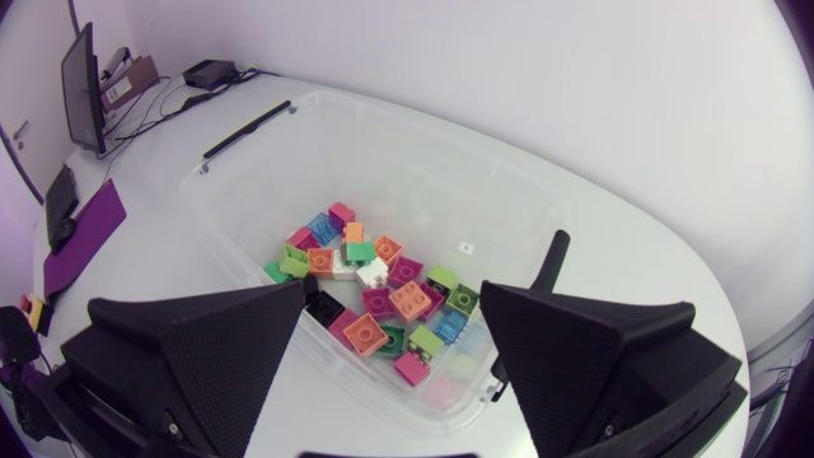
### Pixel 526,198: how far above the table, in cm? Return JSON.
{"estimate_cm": 16.3}

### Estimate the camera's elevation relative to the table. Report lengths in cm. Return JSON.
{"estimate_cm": 31.7}

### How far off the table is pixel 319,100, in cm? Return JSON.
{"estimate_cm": 17.2}

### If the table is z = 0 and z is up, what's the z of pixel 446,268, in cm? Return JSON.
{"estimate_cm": 3.2}

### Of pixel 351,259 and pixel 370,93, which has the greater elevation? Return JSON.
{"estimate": "pixel 351,259"}

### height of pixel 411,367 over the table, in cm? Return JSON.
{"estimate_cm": 3.6}

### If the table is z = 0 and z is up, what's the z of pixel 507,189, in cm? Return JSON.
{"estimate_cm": 16.2}

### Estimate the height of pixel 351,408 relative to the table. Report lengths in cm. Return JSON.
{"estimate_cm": 0.0}

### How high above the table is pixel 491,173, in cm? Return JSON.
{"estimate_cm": 16.8}

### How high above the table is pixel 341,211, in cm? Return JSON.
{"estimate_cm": 3.4}

